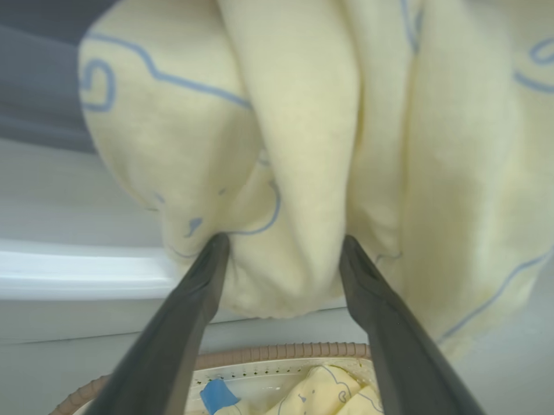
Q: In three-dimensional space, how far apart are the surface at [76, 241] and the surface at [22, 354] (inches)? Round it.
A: 13 in.
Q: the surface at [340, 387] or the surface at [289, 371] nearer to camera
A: The surface at [340, 387].
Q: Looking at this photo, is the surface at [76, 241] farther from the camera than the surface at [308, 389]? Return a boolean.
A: False
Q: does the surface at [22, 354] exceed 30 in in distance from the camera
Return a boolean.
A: False
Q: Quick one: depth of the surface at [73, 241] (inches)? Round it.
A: 5 in.
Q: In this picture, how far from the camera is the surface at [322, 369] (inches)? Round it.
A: 11 in.
